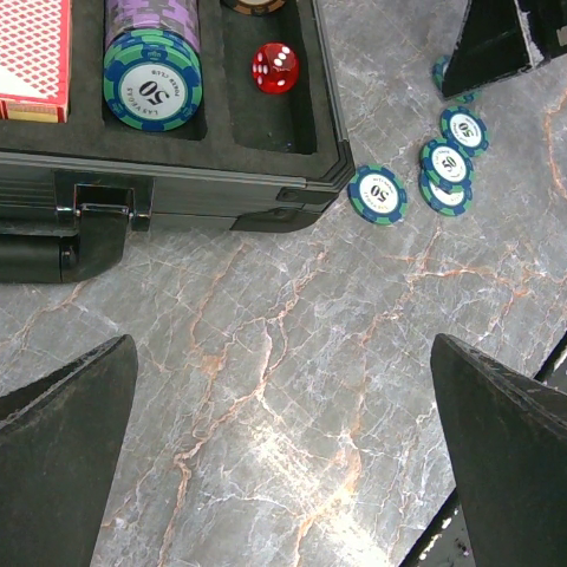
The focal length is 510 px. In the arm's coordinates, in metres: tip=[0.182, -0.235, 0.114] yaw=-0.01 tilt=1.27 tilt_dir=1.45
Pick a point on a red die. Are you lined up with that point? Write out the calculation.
Red die: at (277, 64)
Where the gripper would land, going straight down: (212, 400)
Gap right in the picture ≈ 0.011 m
Gap up in the picture ≈ 0.152 m
Picture right, in the arm's axes = (cos(yaw), sin(yaw)) = (cos(-0.01), sin(-0.01)) = (1.000, -0.010)
Picture up, in the arm's axes = (-sin(yaw), cos(yaw)) = (0.010, 1.000)
Move = gap right * picture right + gap up * picture up = 0.011 * (1.000, -0.010) + 0.152 * (0.010, 1.000) = (0.013, 0.152) m
New position = tip + move = (0.182, -0.235) + (0.013, 0.152) = (0.195, -0.083) m
Length of the move = sqrt(0.013^2 + 0.152^2) = 0.153 m
Lined up (within 0.02 m)? 0.153 >= 0.02, so no
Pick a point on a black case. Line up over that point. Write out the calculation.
Black case: at (12, 200)
Where the gripper would land, going straight down: (212, 400)
Gap right in the picture ≈ -0.091 m
Gap up in the picture ≈ 0.065 m
Picture right, in the arm's axes = (cos(yaw), sin(yaw)) = (cos(-0.01), sin(-0.01)) = (1.000, -0.010)
Picture up, in the arm's axes = (-sin(yaw), cos(yaw)) = (0.010, 1.000)
Move = gap right * picture right + gap up * picture up = -0.091 * (1.000, -0.010) + 0.065 * (0.010, 1.000) = (-0.090, 0.066) m
New position = tip + move = (0.182, -0.235) + (-0.090, 0.066) = (0.092, -0.169) m
Length of the move = sqrt((-0.090)^2 + 0.066^2) = 0.112 m
Lined up already (within 0.02 m)? 0.112 >= 0.02, so no
